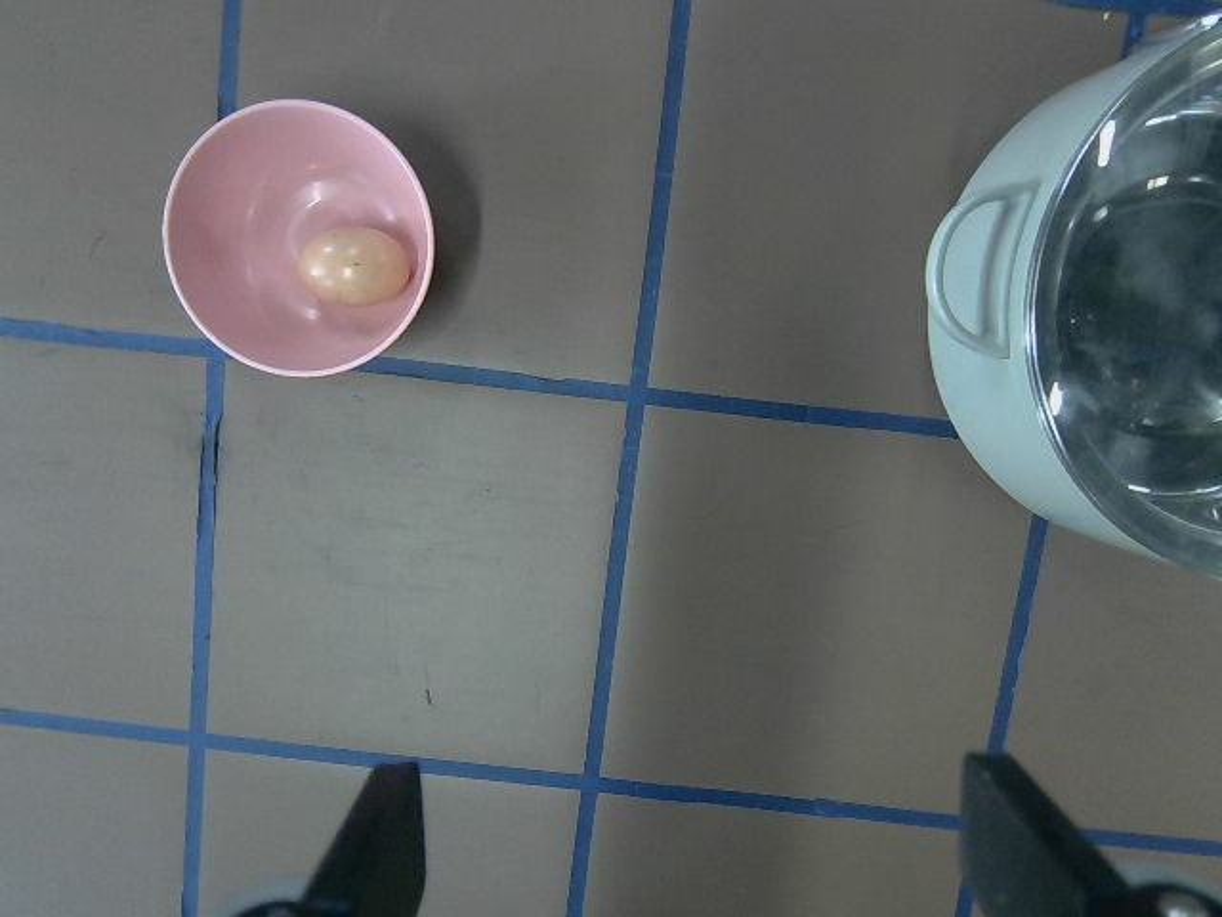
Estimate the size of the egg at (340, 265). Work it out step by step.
Real size ≈ 5.8 cm
Endpoints: (298, 265), (409, 265)
Apparent size = 409 − 298 = 111 px
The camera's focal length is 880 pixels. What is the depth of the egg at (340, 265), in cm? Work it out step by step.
Depth = focal length × real size ÷ apparent size = 880 × 5.8 ÷ 111 = 46.0 cm
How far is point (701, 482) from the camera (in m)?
0.51
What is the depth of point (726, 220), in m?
0.49
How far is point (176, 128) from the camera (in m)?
0.49
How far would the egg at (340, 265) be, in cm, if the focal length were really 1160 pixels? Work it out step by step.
Depth = focal length × real size ÷ apparent size = 1160 × 5.8 ÷ 111 = 60.6 cm
